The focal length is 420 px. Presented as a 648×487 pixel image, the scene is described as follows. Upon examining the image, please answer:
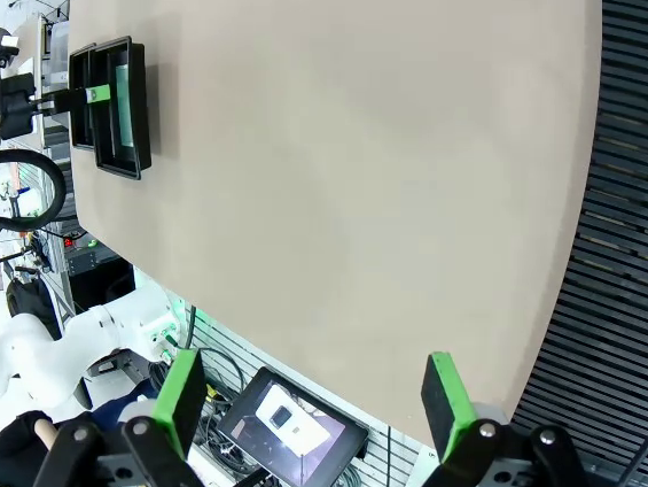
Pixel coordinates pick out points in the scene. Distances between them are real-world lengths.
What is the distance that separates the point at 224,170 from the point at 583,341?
395 millimetres

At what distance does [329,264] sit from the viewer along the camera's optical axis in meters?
0.395

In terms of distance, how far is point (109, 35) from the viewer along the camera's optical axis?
0.559 metres

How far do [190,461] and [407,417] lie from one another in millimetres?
926

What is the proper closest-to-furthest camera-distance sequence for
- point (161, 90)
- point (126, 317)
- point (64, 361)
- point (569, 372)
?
point (569, 372) → point (161, 90) → point (64, 361) → point (126, 317)

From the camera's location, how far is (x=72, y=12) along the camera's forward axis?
2.111 feet

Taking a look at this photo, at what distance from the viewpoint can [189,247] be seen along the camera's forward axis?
21.55 inches

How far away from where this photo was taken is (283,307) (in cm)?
45.4

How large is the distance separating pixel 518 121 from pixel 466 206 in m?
0.076

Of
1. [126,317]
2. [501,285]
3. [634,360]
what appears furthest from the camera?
[126,317]

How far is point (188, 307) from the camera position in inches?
33.70

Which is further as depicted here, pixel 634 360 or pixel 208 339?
pixel 208 339

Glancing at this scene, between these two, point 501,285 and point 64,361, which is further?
point 64,361

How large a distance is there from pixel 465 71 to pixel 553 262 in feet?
0.490

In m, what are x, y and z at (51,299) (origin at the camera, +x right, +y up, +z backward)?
(-1.289, -0.262, -1.633)

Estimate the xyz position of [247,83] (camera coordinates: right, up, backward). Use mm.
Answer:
(-79, 166, -399)

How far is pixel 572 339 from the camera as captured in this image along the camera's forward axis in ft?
0.801

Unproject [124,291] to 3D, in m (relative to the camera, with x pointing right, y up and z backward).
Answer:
(-1.452, -0.346, -2.740)

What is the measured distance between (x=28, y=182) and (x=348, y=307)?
2017 mm

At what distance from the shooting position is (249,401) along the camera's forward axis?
0.701m

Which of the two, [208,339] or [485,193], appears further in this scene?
[208,339]

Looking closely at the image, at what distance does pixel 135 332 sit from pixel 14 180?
182.8 cm

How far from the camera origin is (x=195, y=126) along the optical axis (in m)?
0.471
